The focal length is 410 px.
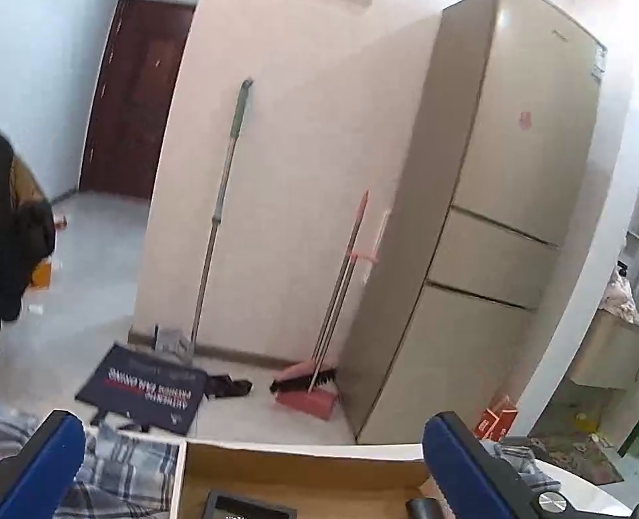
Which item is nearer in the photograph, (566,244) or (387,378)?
(387,378)

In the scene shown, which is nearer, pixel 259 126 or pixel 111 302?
pixel 259 126

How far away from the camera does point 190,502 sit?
256mm

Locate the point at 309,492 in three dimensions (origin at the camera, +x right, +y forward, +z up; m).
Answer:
(-0.002, 0.305, -0.195)

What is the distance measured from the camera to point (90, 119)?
3543mm

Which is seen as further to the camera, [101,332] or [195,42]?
[101,332]

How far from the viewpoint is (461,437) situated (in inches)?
3.68

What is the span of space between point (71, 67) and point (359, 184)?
2842 mm

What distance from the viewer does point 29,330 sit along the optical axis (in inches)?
56.57

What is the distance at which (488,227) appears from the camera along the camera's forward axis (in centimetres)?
124.4

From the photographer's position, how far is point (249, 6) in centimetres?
132.9

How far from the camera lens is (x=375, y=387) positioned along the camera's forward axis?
144.3cm

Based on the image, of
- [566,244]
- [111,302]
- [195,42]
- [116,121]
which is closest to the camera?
[195,42]

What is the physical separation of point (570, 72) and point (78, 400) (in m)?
2.070

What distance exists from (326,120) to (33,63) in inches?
87.39

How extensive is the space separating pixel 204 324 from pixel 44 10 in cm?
247.1

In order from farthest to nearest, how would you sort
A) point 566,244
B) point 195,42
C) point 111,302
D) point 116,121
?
point 116,121 → point 111,302 → point 566,244 → point 195,42

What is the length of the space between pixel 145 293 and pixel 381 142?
1143 mm

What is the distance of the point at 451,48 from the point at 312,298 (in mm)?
1157

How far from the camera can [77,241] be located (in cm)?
252.3

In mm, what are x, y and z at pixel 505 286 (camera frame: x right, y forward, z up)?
(653, 1327, -82)

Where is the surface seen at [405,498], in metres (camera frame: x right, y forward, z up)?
(0.087, 0.327, -0.216)

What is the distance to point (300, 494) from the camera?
300 millimetres
